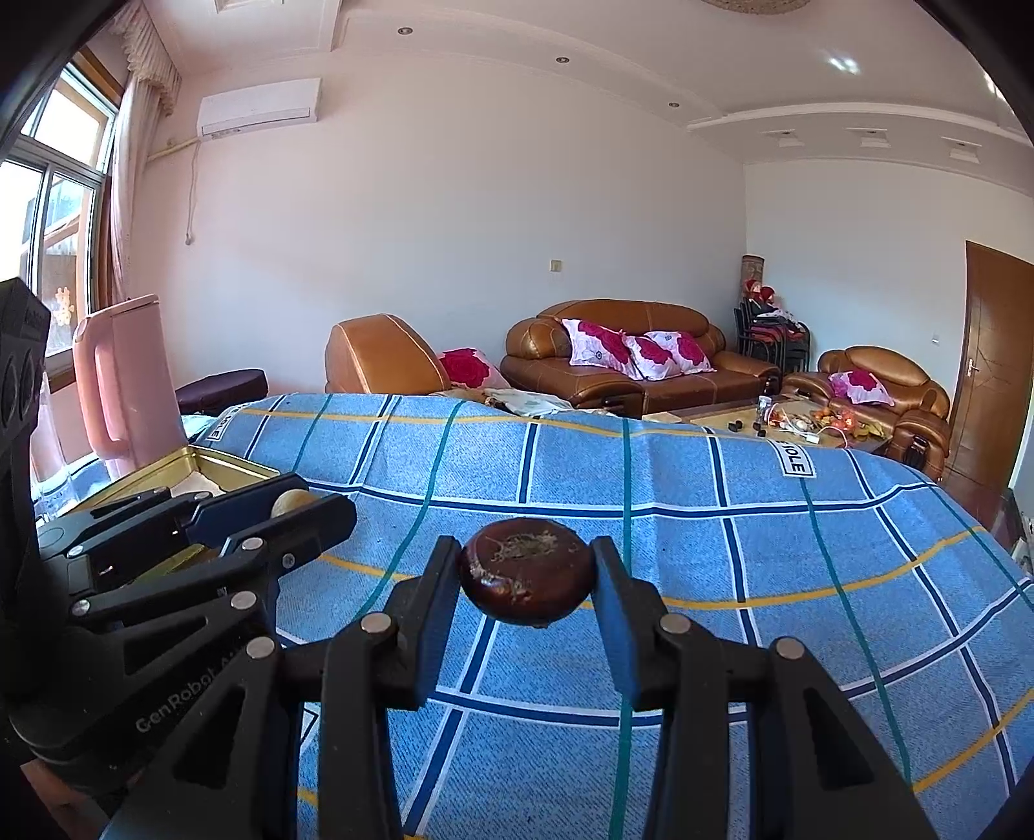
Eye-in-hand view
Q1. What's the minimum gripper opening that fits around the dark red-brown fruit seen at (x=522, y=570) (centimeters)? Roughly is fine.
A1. 4

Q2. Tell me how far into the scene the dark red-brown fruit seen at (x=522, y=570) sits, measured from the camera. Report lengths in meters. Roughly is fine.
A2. 0.10

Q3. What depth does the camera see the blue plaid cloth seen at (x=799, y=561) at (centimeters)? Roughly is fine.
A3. 22

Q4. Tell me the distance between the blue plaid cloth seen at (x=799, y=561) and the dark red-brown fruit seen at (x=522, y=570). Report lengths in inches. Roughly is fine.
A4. 9

